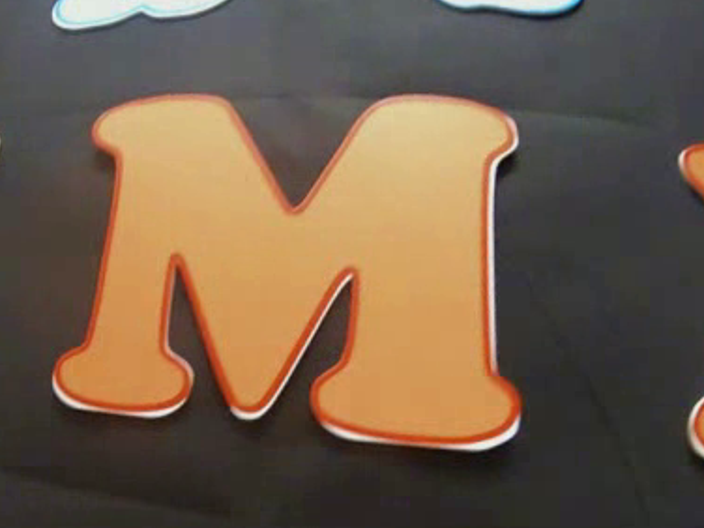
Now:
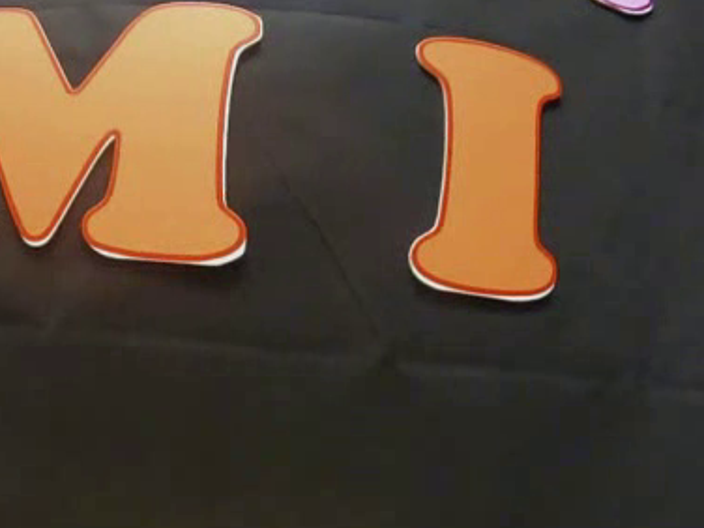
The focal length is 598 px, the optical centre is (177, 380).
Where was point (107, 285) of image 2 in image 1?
[338, 470]
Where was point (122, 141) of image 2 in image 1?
[361, 282]
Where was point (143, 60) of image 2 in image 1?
[378, 173]
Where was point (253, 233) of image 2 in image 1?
[526, 406]
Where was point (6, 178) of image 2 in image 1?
[208, 325]
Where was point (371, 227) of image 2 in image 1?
[651, 391]
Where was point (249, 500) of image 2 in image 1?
out of view
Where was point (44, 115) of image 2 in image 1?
[255, 242]
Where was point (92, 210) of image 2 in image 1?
[325, 375]
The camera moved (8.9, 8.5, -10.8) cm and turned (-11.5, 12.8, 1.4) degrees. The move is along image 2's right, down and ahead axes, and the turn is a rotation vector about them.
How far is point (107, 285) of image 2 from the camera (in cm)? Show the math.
Same point in image 1: (338, 470)
Lens distortion: too large to triangulate
Estimated depth ≈ 54.4 cm
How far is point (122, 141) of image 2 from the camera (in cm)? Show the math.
Same point in image 1: (361, 282)
Lens distortion: too large to triangulate
Estimated depth ≈ 51.3 cm
